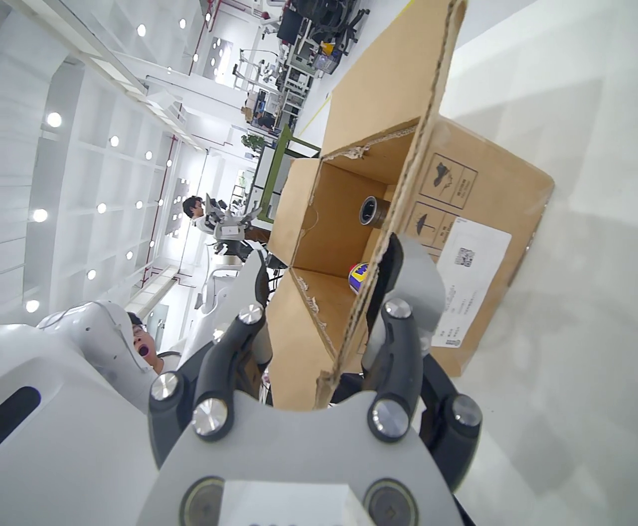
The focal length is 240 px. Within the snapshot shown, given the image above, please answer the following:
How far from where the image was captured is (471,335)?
24.5 centimetres

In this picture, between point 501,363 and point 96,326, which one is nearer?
point 501,363

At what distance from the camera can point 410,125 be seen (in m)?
0.193

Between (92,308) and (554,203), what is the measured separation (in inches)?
25.22

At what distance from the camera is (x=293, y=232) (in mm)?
512

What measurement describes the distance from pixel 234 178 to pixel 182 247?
256.6cm

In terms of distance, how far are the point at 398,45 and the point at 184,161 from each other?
26.127 feet

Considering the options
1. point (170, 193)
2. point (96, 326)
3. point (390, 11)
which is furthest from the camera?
point (170, 193)

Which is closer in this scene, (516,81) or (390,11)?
(516,81)

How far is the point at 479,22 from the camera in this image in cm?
109.8

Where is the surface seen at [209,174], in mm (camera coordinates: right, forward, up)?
(-2793, 6837, 2317)

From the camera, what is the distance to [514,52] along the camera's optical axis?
0.264 m

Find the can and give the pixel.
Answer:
(359,276)

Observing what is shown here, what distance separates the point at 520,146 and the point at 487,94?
0.360 feet

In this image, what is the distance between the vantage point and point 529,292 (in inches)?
8.49

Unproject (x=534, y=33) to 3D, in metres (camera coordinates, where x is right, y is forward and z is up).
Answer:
(0.275, 0.238, 0.265)

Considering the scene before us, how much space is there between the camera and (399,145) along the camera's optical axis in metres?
0.253

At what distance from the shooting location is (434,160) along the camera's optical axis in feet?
0.572
